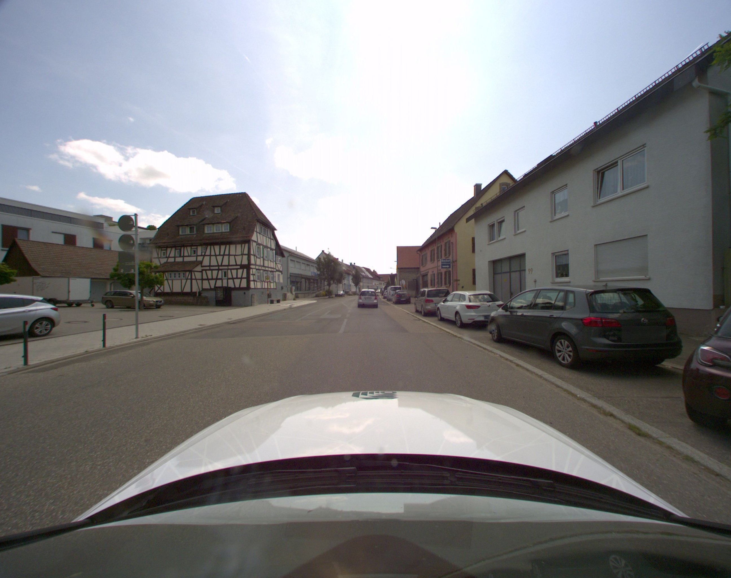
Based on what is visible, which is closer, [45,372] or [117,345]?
[45,372]

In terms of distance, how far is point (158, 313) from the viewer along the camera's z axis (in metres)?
17.4

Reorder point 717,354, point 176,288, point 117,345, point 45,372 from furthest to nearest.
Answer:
point 176,288
point 117,345
point 45,372
point 717,354

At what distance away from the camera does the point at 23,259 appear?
26030 mm

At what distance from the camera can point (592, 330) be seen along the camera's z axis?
15.4 feet

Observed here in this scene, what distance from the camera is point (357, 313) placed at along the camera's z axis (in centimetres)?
1730

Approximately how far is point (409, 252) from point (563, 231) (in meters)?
61.3

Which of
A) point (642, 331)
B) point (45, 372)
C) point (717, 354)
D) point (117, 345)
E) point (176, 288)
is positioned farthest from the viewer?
point (176, 288)

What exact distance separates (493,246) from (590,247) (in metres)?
8.01

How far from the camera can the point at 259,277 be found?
96.5 ft

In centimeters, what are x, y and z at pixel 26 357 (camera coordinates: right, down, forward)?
(-836, 168, 663)

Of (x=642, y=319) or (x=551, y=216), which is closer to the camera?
(x=642, y=319)

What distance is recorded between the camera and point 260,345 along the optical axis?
7.62 meters

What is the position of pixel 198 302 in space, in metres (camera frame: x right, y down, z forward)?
(-16.94, 1.46, 26.93)

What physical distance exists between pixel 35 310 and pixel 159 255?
76.5 feet

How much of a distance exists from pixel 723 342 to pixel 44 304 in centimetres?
1639

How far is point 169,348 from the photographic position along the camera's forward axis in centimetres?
748

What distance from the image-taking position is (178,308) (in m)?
21.9

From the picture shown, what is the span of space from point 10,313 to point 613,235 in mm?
20295

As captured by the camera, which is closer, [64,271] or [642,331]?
[642,331]

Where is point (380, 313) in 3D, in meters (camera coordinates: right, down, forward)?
(0.65, 1.67, 17.64)

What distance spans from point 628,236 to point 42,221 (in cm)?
5776

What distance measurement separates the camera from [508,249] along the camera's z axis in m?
17.0
